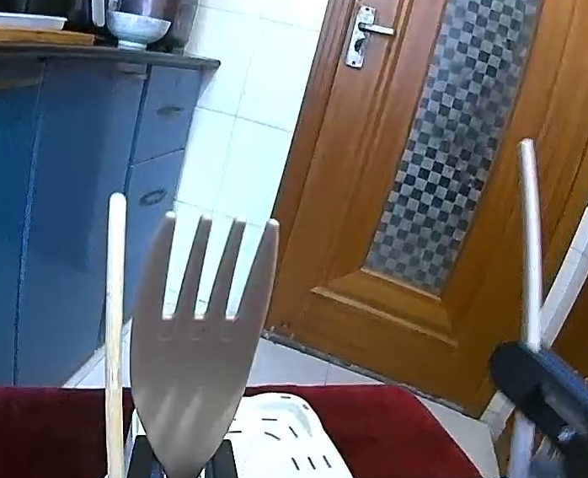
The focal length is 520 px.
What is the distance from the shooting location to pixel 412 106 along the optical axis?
1.405 meters

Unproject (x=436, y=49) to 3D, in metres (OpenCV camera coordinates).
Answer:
(0.415, -0.535, 1.354)

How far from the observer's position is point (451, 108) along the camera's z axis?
1393 millimetres

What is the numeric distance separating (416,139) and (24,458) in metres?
1.338

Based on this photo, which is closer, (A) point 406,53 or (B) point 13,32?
(B) point 13,32

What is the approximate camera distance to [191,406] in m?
0.106

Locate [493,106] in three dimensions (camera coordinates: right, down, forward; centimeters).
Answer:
(57.7, -38.7, 137.4)

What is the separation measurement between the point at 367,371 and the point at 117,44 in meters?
1.215

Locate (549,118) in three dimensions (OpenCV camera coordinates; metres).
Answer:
(0.745, -0.364, 1.340)

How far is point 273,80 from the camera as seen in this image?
1445 mm

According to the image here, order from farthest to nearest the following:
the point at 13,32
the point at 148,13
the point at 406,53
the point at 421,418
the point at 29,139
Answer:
1. the point at 406,53
2. the point at 148,13
3. the point at 29,139
4. the point at 13,32
5. the point at 421,418

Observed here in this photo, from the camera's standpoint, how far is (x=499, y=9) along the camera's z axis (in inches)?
50.75

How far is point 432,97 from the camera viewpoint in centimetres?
139.4

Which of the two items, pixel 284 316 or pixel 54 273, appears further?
pixel 284 316

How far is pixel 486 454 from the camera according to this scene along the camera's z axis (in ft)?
4.726

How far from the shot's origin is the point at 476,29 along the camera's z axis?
1.317 metres

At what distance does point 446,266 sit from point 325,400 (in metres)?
1.155

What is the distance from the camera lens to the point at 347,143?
1.462 m

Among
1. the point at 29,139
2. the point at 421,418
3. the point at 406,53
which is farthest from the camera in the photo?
the point at 406,53

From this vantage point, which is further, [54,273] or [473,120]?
[473,120]

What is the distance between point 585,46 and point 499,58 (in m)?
0.282

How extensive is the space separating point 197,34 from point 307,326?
3.139ft

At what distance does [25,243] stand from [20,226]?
44 mm
